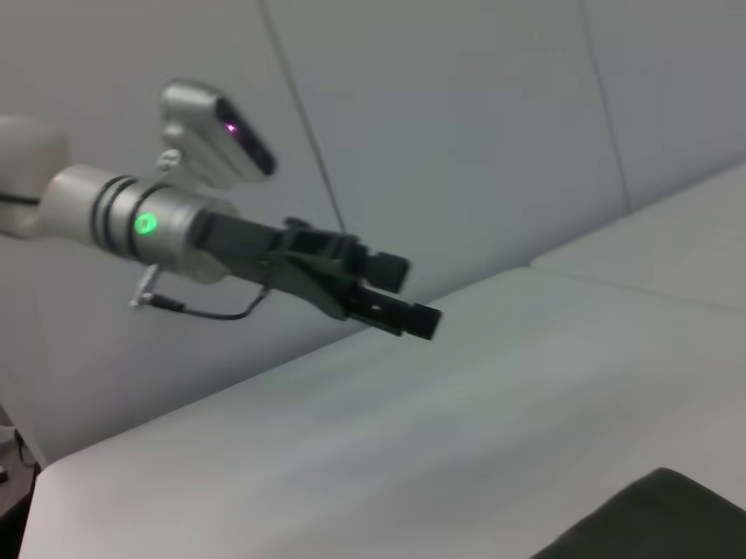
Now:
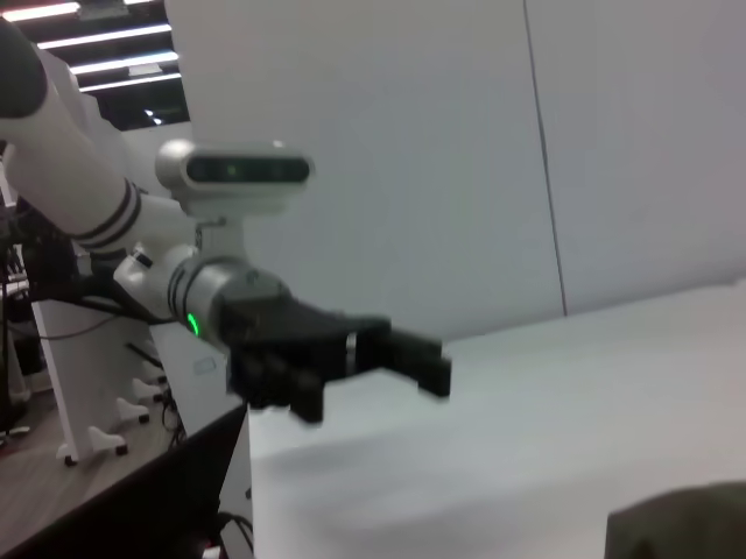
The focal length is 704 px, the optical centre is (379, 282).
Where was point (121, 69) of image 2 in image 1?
out of view
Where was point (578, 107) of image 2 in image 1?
[349, 112]
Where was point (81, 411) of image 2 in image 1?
out of view
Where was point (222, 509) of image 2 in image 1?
out of view
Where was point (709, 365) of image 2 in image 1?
[480, 388]
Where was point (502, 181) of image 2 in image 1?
[285, 200]
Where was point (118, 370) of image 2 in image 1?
out of view
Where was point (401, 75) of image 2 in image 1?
[149, 105]
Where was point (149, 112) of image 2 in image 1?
out of view
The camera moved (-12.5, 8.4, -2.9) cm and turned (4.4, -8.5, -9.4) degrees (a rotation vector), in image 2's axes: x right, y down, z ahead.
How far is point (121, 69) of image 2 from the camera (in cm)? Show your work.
In image 1: out of view, so can't triangulate
Depth ≈ 471.5 cm
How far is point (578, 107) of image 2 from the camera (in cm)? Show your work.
In image 1: (349, 112)
Lens distortion: small
Corrected for the turn = (349, 112) rotated by (-4.4, 8.5, 9.4) degrees = (477, 173)
Parallax in x = 477 - 578 = -101 px
Pixels from centre = 477 - 379 = 98 px
Depth = (focal length · move right - pixels from centre · move ahead) / parallax = (704 · (-12.5) - 98 · (-2.9)) / (-101) = (-8800 - (-284.2)) / (-101) = -8515.8 / (-101) = 84.3 cm
